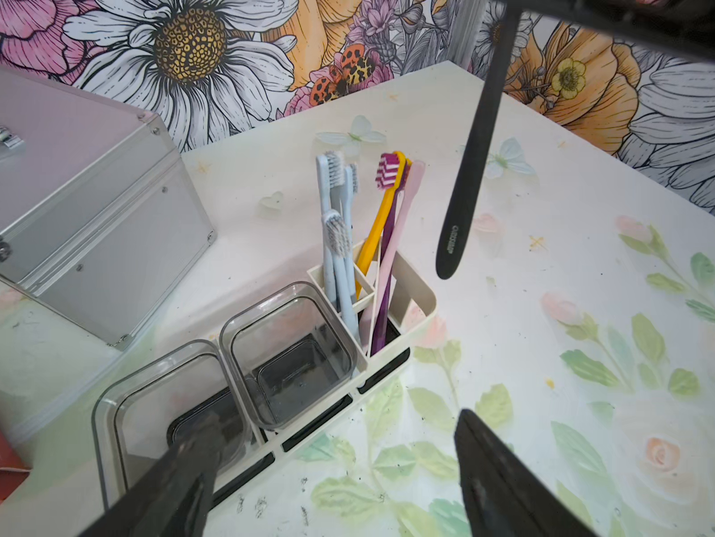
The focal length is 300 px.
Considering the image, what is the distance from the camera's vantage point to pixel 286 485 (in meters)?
0.253

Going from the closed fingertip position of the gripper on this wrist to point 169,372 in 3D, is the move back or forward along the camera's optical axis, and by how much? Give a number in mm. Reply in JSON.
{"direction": "forward", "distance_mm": 101}

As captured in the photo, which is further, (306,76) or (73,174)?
(306,76)

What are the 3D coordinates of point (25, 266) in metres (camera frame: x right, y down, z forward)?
(-0.229, -0.001, 0.193)

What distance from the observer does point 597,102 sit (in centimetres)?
55.5

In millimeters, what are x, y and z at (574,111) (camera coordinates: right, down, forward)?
(412, -281, 591)

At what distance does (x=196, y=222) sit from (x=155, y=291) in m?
0.083

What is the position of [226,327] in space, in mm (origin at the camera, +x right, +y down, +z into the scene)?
(-94, 39, 210)

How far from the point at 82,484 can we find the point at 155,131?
28.6 centimetres

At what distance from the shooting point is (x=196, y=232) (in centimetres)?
34.2

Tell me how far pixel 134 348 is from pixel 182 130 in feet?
1.091

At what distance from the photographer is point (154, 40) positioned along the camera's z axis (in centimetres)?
36.9

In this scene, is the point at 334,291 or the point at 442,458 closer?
the point at 334,291

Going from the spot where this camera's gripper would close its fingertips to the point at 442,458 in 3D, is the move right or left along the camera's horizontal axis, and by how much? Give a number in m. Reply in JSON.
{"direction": "right", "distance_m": 0.078}

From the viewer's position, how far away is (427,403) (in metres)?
0.295

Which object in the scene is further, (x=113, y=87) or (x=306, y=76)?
(x=306, y=76)

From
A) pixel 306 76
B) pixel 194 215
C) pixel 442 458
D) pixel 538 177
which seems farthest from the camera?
pixel 306 76

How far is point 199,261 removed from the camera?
364 millimetres

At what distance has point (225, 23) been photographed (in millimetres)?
404

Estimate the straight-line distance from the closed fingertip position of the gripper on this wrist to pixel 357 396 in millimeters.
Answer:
197

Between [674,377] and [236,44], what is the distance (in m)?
0.656

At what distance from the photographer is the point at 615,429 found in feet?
0.966

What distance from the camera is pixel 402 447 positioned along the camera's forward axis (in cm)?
27.3

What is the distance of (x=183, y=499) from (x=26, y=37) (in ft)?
1.612

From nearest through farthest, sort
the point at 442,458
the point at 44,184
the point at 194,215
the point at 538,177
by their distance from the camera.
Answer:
the point at 44,184
the point at 442,458
the point at 194,215
the point at 538,177

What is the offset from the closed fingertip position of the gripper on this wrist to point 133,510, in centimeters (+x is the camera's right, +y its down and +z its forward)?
(-4.0, -0.2, -3.7)

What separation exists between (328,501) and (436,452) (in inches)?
3.93
